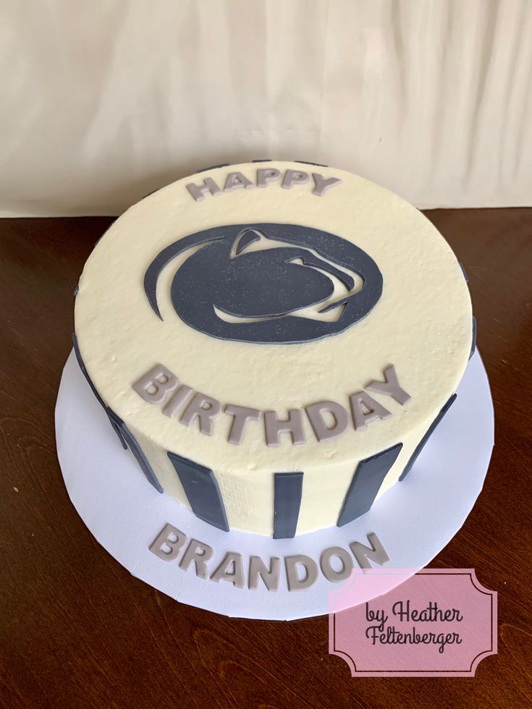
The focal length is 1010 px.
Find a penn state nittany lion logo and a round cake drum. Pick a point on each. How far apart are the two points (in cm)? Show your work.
Penn state nittany lion logo: at (268, 282), depth ≈ 59.1 cm
Round cake drum: at (153, 511), depth ≈ 59.0 cm
Offset in the image plane ≈ 15.0 cm
Depth offset = 59.1 - 59.0 = 0.1 cm
Straight-line distance = √(offset in the image plane² + depth offset²) = √(15.0² + 0.1²) = 15.0 cm
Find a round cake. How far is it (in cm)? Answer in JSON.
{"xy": [273, 340], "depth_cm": 55.9}
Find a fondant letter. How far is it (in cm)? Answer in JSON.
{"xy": [320, 422], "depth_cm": 52.8}
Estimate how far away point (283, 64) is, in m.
0.681
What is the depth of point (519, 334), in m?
0.698
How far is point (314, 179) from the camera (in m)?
0.640
